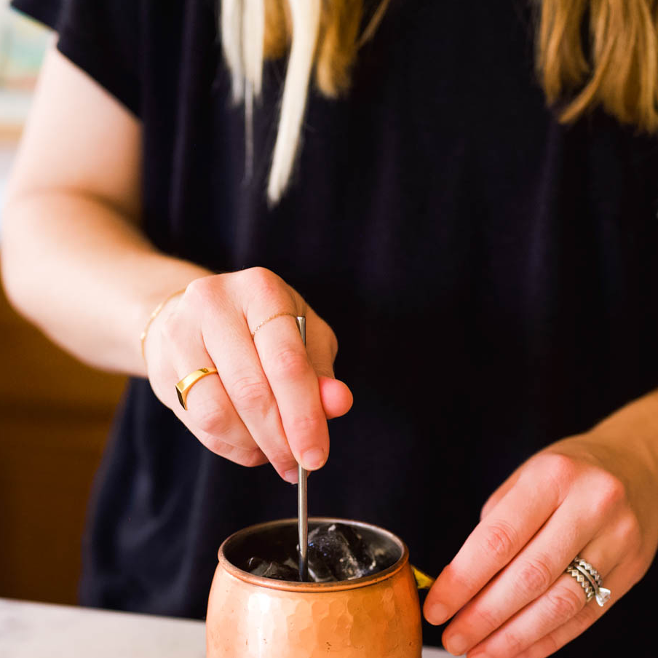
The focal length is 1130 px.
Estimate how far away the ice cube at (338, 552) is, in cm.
64.1
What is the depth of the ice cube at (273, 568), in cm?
63.1
